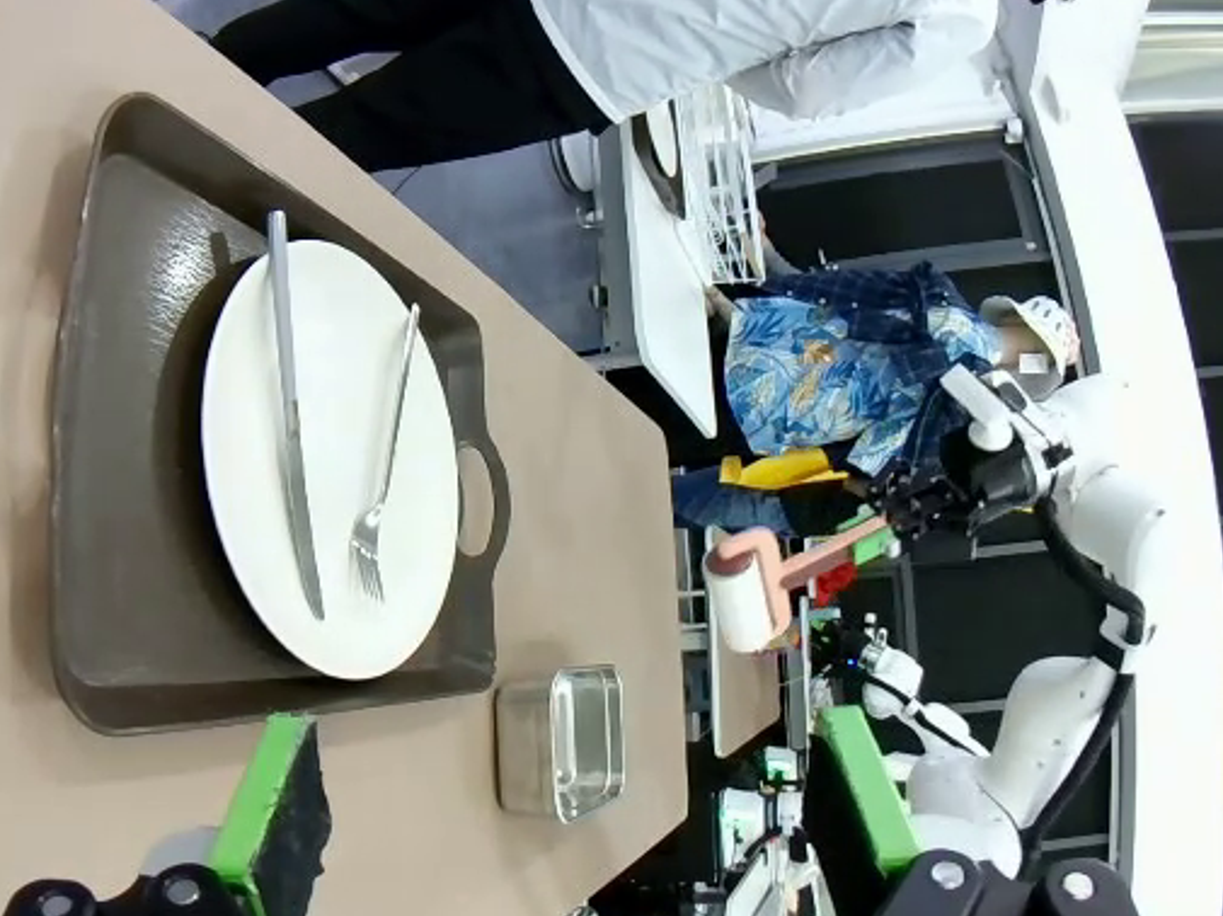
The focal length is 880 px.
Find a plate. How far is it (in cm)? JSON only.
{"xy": [349, 316], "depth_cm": 52.5}
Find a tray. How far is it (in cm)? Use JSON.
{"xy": [161, 645], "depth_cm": 37.4}
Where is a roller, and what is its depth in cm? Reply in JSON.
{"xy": [747, 577], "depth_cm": 70.6}
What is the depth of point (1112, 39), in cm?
352.9
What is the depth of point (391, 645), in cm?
52.1
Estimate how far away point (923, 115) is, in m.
4.535
